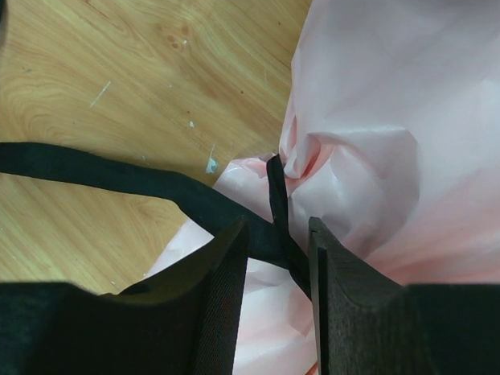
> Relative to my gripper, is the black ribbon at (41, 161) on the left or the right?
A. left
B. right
A
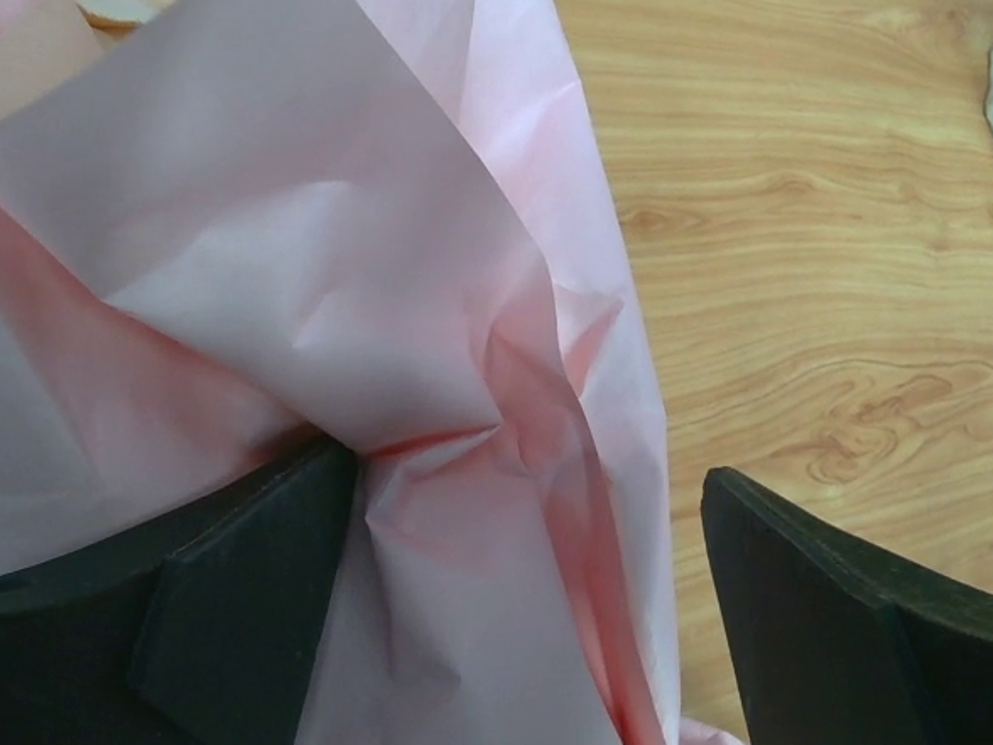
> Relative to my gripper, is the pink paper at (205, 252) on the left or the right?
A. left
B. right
A
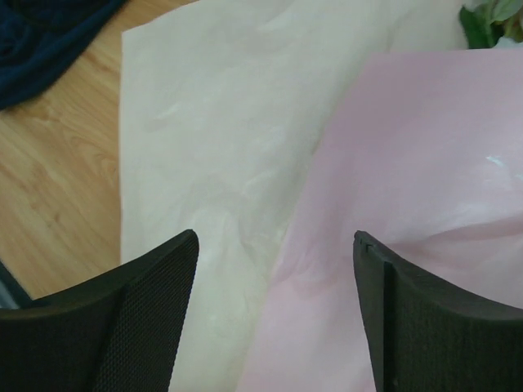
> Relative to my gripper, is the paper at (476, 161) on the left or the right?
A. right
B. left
A
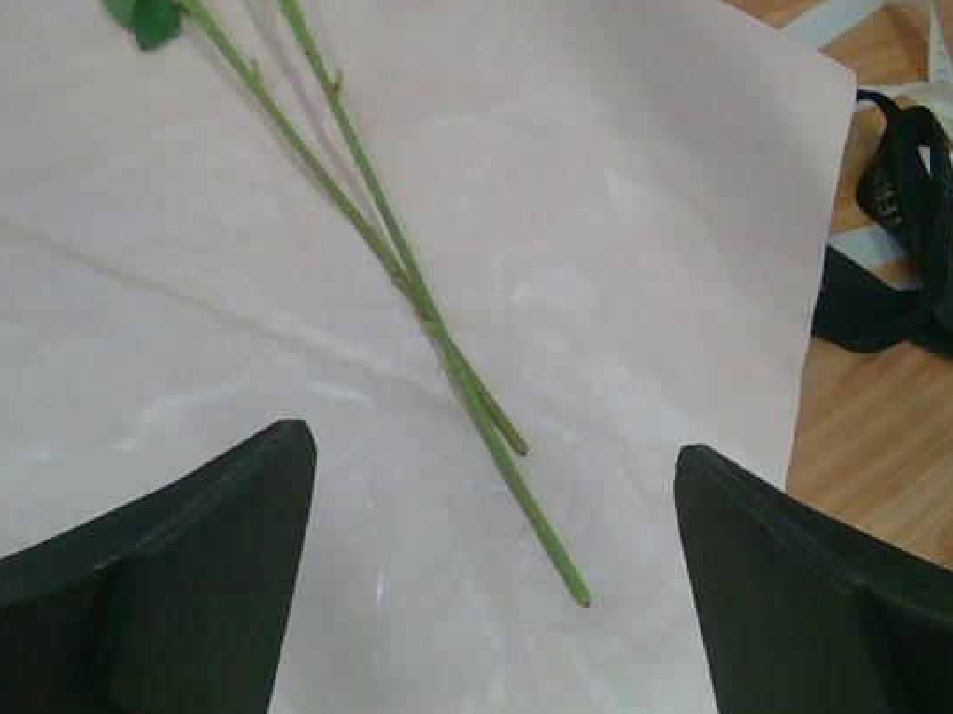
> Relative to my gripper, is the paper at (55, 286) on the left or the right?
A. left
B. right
A
